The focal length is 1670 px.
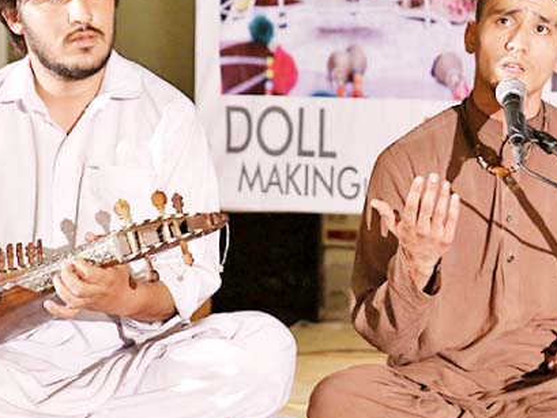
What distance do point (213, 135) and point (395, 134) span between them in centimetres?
64

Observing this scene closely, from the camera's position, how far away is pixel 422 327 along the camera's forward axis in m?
4.03

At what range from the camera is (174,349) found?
4101 mm

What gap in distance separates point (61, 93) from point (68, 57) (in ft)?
0.37

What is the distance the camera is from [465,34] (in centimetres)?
443

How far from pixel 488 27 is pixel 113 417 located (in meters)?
1.35

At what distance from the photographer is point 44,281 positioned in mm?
3948

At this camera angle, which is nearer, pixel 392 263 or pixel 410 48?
pixel 392 263

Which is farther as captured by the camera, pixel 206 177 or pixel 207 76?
pixel 207 76

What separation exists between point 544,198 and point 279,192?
1.18 meters

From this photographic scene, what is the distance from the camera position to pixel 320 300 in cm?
835

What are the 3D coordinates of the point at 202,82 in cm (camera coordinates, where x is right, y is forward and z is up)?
(-24, 532, 40)

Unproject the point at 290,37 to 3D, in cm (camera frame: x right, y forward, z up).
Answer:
(4, 514, 53)

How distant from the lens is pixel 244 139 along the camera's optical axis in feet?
17.1

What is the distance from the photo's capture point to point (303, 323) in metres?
8.19

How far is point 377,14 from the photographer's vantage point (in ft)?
16.4

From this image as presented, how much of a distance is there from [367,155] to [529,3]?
3.25 ft

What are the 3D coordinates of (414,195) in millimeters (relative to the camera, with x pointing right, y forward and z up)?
(305, 3729, 31)

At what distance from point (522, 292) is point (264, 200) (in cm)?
122

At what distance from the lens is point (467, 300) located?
4.19 metres

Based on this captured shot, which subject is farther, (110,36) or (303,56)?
(303,56)
